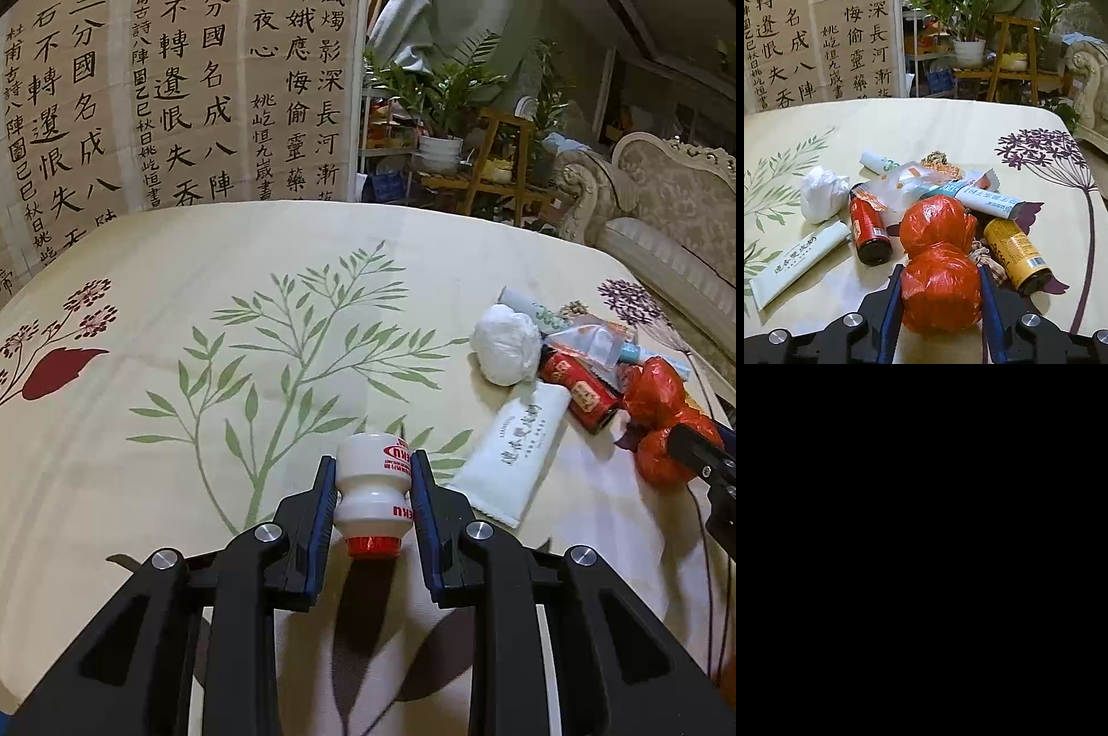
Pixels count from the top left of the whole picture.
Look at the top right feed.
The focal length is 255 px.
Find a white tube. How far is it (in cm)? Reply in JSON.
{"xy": [798, 261], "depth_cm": 15.2}
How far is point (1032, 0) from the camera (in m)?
1.115
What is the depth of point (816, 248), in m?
0.160
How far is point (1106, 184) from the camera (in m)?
1.231
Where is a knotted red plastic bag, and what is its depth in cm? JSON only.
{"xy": [940, 294], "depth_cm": 10.3}
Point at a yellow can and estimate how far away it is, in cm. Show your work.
Pixel: (1019, 255)
Opposite edges: (1002, 266), (1032, 245)
Size in pixels = sqrt((1032 - 1002)**2 + (266 - 245)**2) = 37 px
Real size ~ 2.2 cm
Distance from the camera = focal length * real size / size in pixels = 255 * 2.2 / 37 = 15.2 cm
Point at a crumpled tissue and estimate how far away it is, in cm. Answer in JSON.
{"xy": [823, 193], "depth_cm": 17.5}
